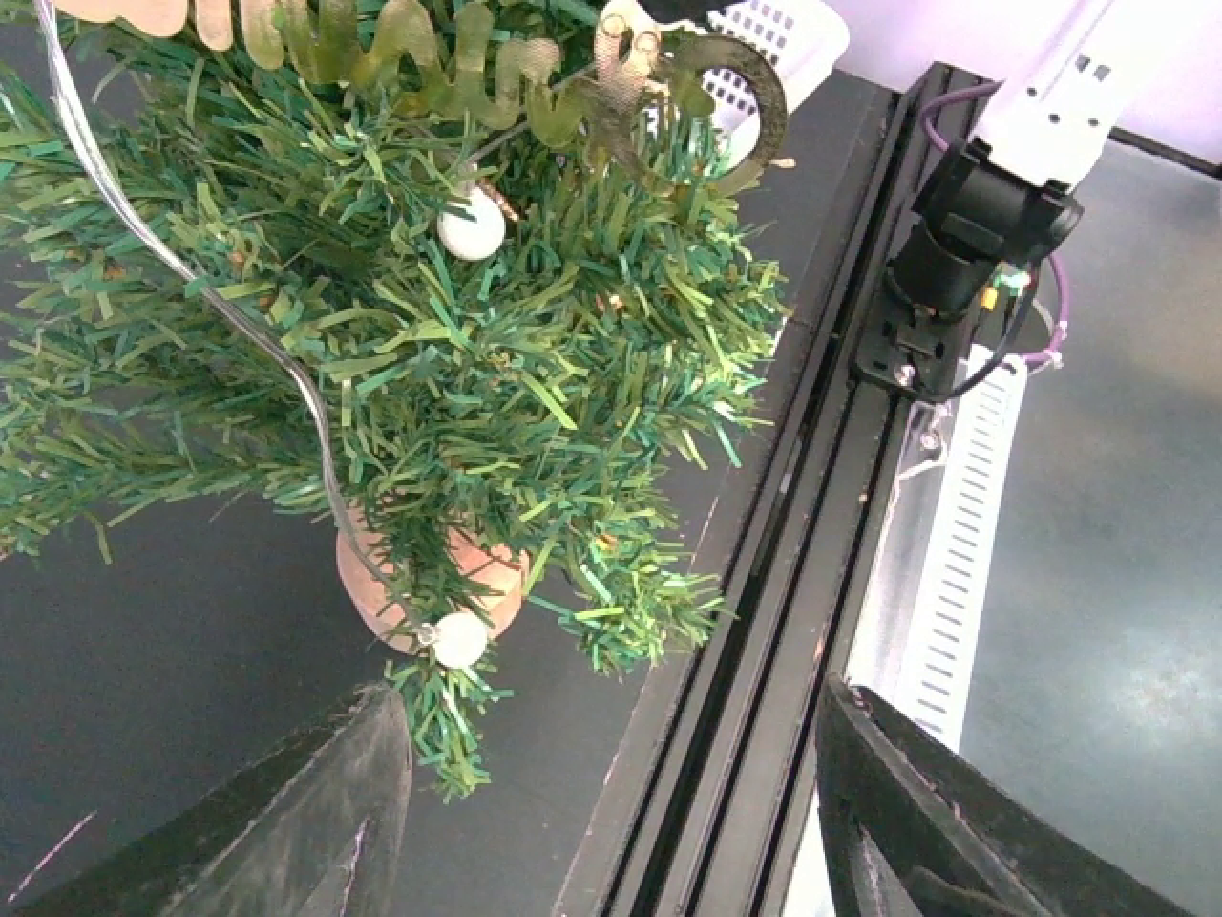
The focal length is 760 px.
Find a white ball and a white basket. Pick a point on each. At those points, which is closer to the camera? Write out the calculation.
White ball: pixel (461, 644), depth ≈ 20.9 cm
White basket: pixel (799, 37), depth ≈ 55.9 cm
Comparison: 20.9 < 55.9
Closer: white ball
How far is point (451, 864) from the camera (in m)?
0.352
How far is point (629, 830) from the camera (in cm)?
36.9
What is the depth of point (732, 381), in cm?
23.2
